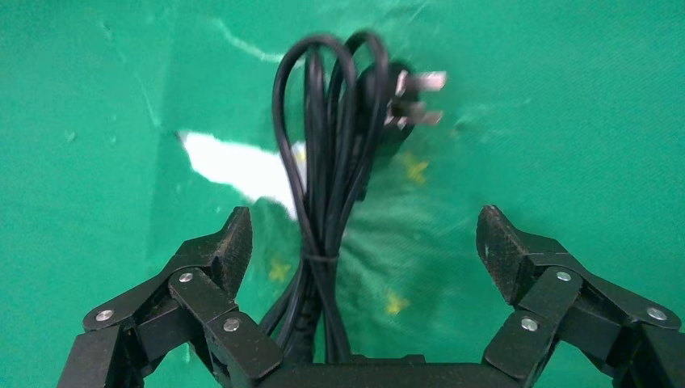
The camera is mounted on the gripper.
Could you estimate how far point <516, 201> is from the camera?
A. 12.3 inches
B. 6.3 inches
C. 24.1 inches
B
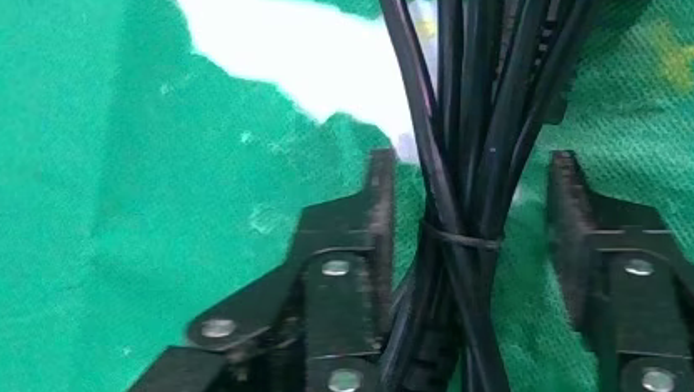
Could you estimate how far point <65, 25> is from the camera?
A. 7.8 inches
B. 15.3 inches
A
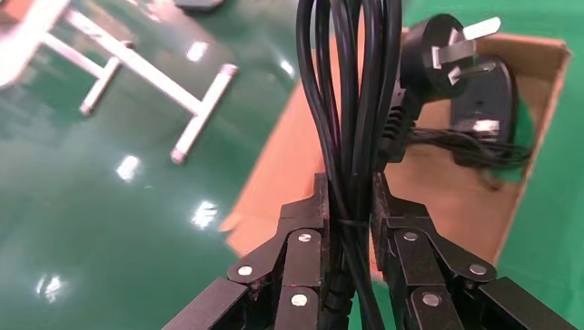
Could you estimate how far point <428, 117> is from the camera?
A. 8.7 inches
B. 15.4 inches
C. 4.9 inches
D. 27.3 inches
B
